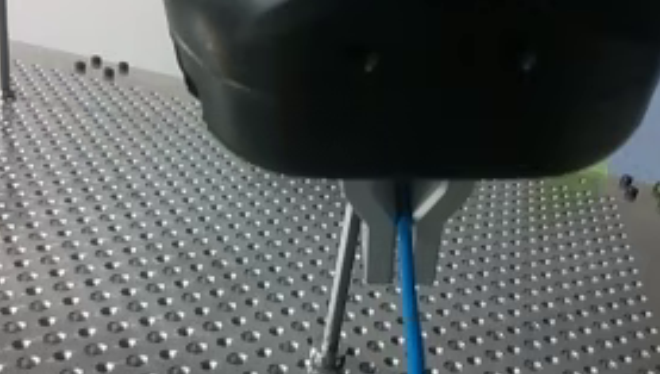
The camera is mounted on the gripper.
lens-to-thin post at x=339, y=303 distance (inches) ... 13.3
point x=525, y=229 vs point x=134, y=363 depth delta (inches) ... 8.4
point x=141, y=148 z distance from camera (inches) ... 22.3
